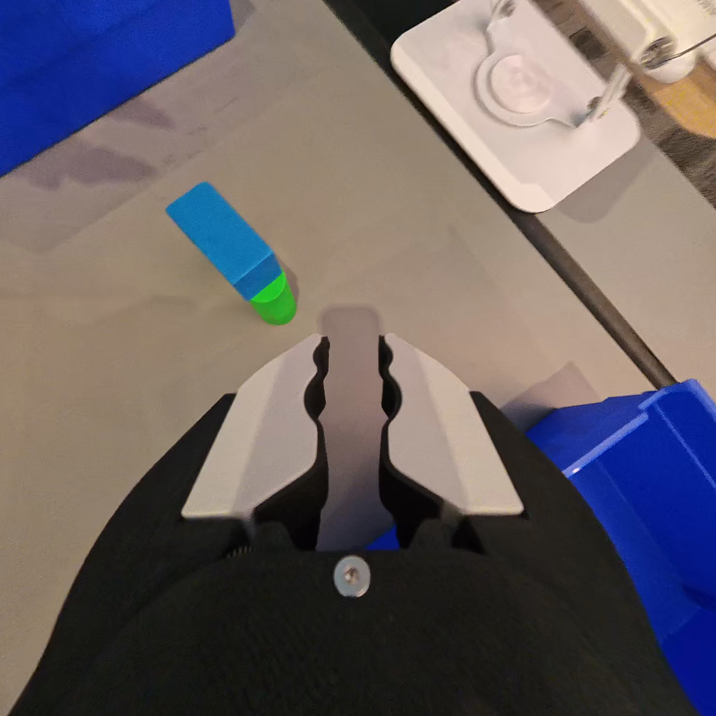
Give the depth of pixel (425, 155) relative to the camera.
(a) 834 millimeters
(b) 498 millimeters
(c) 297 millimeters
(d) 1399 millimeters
(c) 297 millimeters
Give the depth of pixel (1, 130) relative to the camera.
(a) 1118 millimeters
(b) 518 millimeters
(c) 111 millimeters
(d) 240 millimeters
(d) 240 millimeters
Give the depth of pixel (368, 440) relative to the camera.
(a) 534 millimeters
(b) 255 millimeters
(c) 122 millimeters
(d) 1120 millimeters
(b) 255 millimeters
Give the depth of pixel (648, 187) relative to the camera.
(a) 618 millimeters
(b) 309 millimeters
(b) 309 millimeters
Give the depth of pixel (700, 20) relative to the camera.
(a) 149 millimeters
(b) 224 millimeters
(a) 149 millimeters
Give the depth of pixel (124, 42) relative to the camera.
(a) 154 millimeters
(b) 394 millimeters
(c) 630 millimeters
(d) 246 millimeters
(d) 246 millimeters
